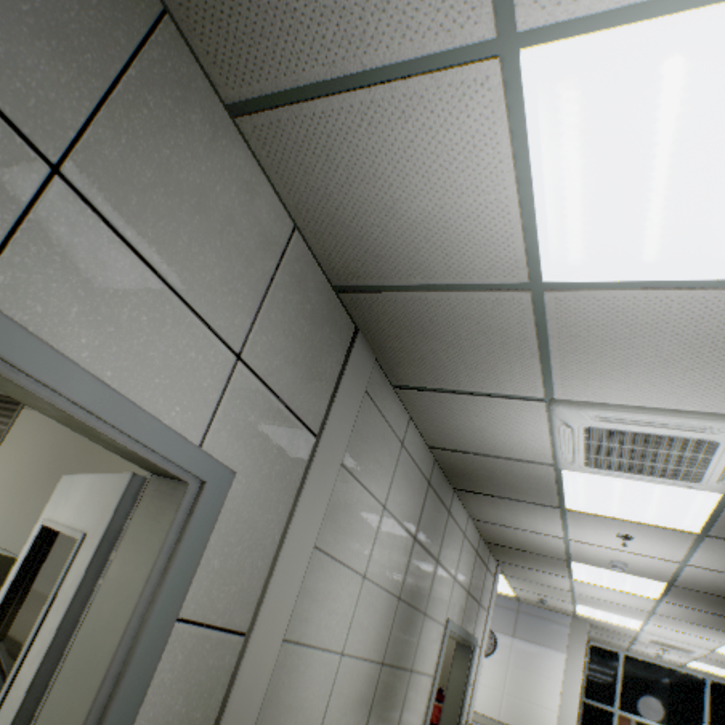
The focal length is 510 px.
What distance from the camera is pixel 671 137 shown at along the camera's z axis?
1.59 m

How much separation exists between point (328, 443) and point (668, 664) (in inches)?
503

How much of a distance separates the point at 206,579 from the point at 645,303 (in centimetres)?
208

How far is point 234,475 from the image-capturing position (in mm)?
2029

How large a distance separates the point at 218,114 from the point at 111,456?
2.83 m

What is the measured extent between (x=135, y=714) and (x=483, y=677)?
983cm

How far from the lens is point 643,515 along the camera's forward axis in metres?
4.15

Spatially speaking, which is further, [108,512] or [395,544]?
[395,544]

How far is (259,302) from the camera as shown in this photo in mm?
2172

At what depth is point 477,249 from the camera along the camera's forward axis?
7.13ft

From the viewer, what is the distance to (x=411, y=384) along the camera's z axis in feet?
11.0

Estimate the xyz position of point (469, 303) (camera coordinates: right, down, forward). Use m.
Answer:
(0.49, -0.26, 2.49)

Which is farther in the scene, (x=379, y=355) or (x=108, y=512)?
(x=379, y=355)

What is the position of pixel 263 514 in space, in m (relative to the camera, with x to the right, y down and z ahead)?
(-0.46, 0.70, 2.28)

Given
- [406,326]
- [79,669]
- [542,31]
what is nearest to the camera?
[542,31]

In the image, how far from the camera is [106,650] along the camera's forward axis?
157cm

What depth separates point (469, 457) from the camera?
418 cm

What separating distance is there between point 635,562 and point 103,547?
5318 millimetres

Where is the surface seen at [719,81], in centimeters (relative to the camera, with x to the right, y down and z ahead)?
(89, -70, 144)

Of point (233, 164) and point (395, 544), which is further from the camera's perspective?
point (395, 544)

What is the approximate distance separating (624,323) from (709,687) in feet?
42.2

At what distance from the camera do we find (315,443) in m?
2.64

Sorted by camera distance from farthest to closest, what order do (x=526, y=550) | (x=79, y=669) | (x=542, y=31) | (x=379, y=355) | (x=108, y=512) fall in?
1. (x=526, y=550)
2. (x=379, y=355)
3. (x=108, y=512)
4. (x=79, y=669)
5. (x=542, y=31)
